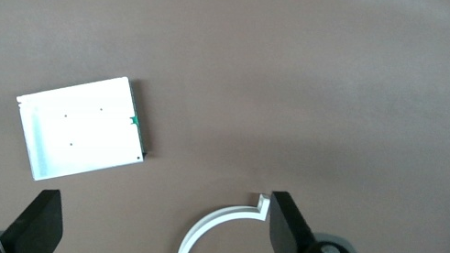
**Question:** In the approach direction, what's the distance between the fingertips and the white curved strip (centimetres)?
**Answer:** ~24.5 cm.

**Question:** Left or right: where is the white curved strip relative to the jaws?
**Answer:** Right.

